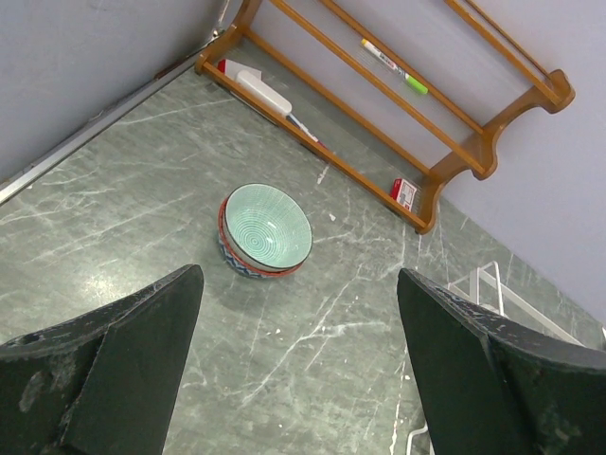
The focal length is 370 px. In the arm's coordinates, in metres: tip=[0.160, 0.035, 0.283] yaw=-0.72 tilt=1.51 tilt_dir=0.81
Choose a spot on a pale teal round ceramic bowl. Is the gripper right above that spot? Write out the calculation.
Pale teal round ceramic bowl: pixel (268, 227)
Going straight down, the gripper lands at: (146, 398)
Gap right in the image: about 0.085 m
Gap up in the image: about 0.197 m
Image right, in the arm's axes = (cos(yaw), sin(yaw)) = (cos(-0.72), sin(-0.72)) = (0.752, -0.659)
Image up, in the arm's axes = (-sin(yaw), cos(yaw)) = (0.659, 0.752)
Move = gap right * image right + gap up * image up = 0.085 * (0.752, -0.659) + 0.197 * (0.659, 0.752) = (0.194, 0.092) m
Target = tip + move = (0.160, 0.035) + (0.194, 0.092) = (0.354, 0.127) m
Distance to move = sqrt(0.194^2 + 0.092^2) = 0.215 m
Lined up (within 0.02 m)? 0.215 >= 0.02, so no
